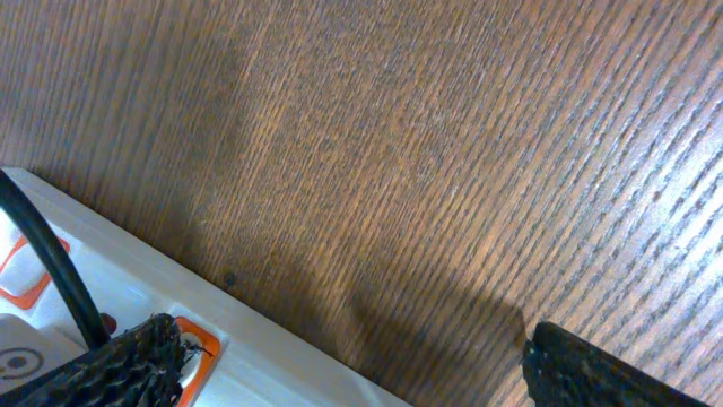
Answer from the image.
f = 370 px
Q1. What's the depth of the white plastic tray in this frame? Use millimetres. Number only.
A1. 96

